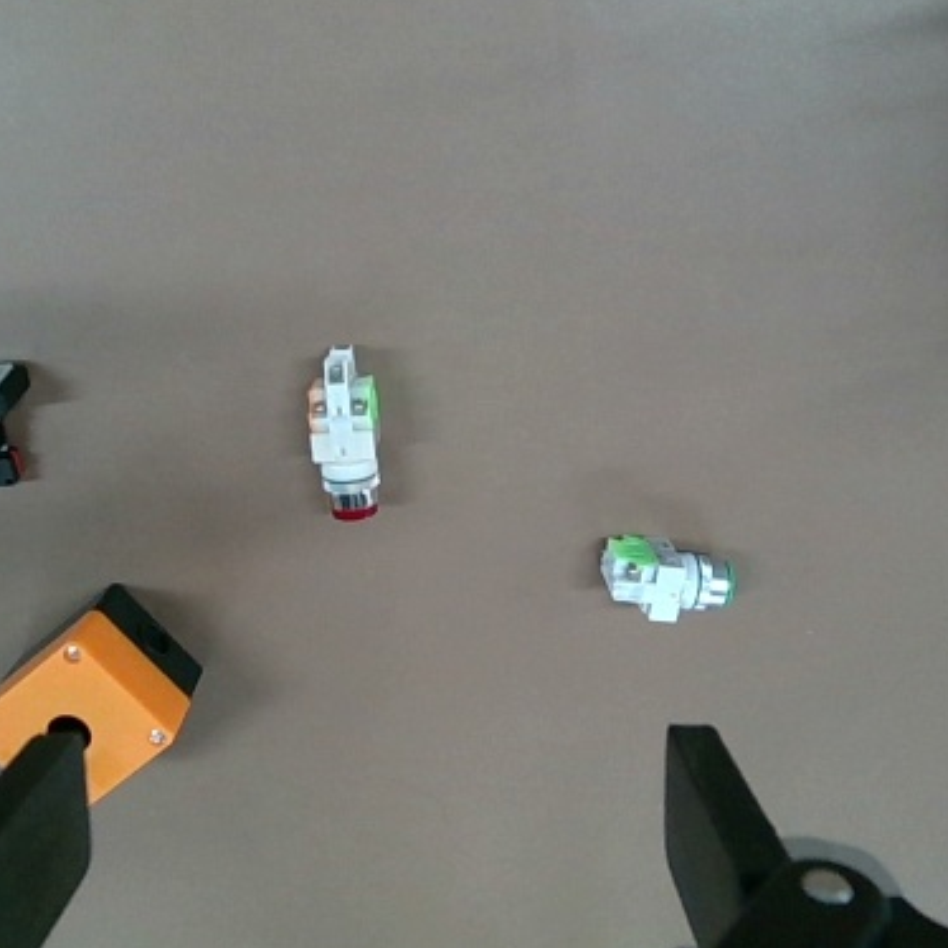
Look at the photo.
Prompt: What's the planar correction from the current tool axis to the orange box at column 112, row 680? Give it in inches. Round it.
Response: 6 inches left, 4 inches down.

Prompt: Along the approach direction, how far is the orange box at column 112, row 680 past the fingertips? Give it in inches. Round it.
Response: Approx. 12 inches.

